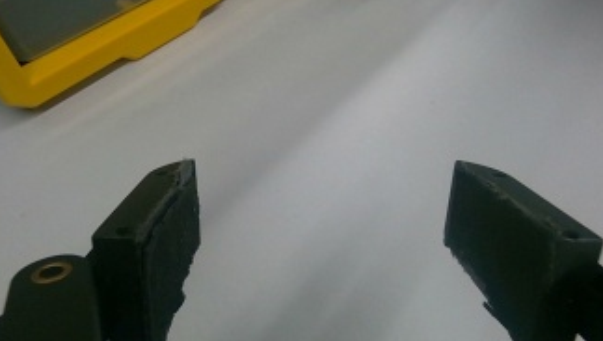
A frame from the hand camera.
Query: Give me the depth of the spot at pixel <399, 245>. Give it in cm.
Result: 20
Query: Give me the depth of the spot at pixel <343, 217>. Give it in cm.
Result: 21
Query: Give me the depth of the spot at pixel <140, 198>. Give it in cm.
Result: 8
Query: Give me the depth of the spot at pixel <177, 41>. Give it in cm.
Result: 27
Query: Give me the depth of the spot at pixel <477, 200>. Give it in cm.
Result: 9
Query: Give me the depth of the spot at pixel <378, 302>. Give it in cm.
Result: 19
